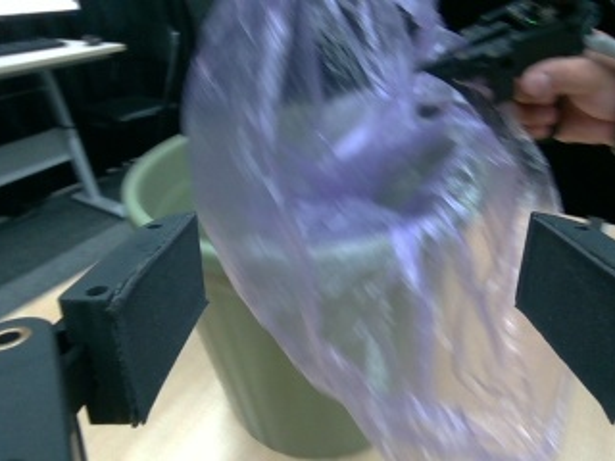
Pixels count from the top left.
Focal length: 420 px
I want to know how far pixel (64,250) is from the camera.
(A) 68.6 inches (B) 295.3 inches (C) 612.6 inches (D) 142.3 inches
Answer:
A
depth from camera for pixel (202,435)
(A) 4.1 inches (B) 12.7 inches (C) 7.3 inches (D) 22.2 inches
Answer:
B
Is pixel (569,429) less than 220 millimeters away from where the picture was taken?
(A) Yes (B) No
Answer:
B
